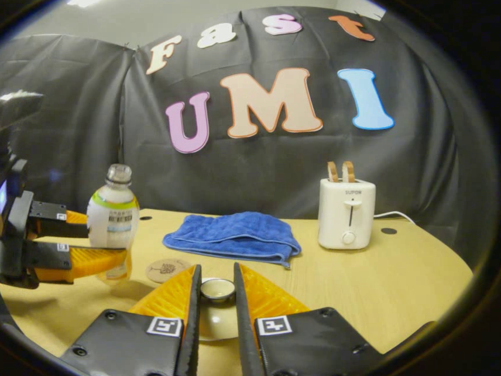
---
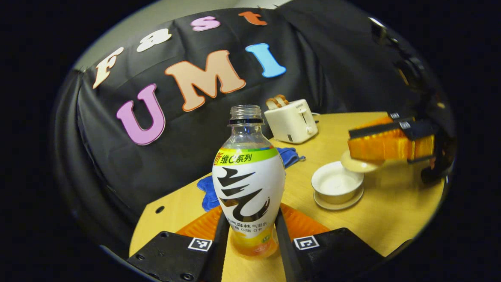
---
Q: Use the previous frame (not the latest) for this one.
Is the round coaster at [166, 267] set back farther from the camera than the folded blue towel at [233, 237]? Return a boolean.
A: false
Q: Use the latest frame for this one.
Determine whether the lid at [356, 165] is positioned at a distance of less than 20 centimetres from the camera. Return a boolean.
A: true
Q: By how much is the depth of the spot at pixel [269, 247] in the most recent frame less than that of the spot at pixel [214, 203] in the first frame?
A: 74.8 centimetres
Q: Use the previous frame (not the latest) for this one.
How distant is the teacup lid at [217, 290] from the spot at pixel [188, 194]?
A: 83.4 centimetres
